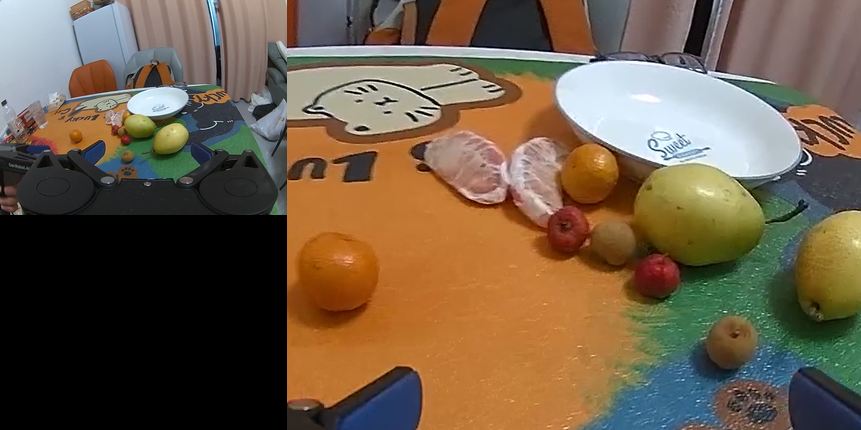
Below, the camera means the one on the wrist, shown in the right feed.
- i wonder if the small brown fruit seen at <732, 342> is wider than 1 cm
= Yes
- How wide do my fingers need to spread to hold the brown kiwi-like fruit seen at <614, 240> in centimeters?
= 2.8
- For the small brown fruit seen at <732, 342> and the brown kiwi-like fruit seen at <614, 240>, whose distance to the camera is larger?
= brown kiwi-like fruit
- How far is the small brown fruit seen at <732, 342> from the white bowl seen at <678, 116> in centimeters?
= 28.3
